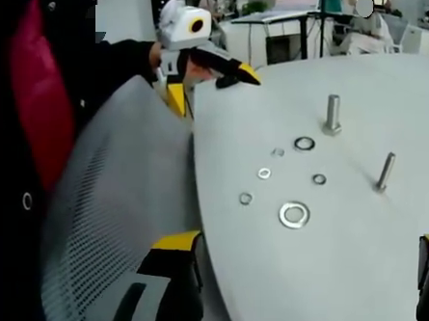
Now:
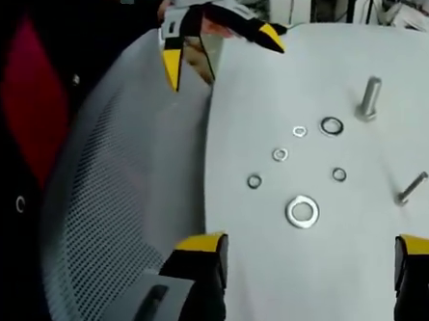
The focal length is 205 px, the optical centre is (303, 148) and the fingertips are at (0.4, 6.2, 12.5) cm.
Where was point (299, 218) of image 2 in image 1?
[292, 220]
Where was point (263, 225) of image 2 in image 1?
[260, 232]
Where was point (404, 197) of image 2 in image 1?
[381, 183]
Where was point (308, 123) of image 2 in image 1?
[284, 145]
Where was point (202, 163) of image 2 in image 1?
[195, 190]
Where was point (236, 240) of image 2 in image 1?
[238, 250]
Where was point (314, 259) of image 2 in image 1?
[314, 252]
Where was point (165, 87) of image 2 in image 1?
[153, 125]
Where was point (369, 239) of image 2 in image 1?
[359, 225]
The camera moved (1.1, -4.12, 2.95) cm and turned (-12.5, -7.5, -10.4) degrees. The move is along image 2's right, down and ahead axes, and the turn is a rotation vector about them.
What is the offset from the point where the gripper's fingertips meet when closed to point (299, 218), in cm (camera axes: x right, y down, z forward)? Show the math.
Same point in image 1: (292, 220)
Lens distortion: small
With the camera's turn undone = (292, 220) rotated by (12.5, 7.5, 10.4) degrees = (310, 172)
Shift in y = 172 − 218 = -46 px
Pixels from centre = 172 − 148 = 24 px
Depth = (focal length × move down − pixels from centre × move ahead) / shift = (205 × (-4.12) − 24 × 2.95) / (-46) = (-844.6 − 70.8) / (-46) = -915.4 / (-46) = 19.9 cm
Right of the camera ≈ -0.5 cm
Down from the camera ≈ 7.1 cm
From the fingertips = (right, down, depth) − fingertips = (-0.5, 7.1, 19.9) − (0.4, 6.2, 12.5) = (-0.9, 0.9, 7.4) cm
Is that point where the fingertips would close? no
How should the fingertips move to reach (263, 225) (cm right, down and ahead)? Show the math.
Same point in image 1: (260, 232)
Lens distortion: small
With the camera's turn undone = (260, 232) rotated by (12.5, 7.5, 10.4) degrees = (280, 176)
Shift in y = 176 − 225 = -49 px
Pixels from centre = 176 − 148 = 28 px
Depth = (focal length × move down − pixels from centre × move ahead) / shift = (205 × (-4.12) − 28 × 2.95) / (-49) = (-844.6 − 82.6) / (-49) = -927.2 / (-49) = 18.9 cm
Right of the camera ≈ -3.9 cm
Down from the camera ≈ 7.6 cm
From the fingertips = (right, down, depth) − fingertips = (-3.9, 7.6, 18.9) − (0.4, 6.2, 12.5) = (-4.3, 1.4, 6.4) cm
Is that point where the fingertips would close? no
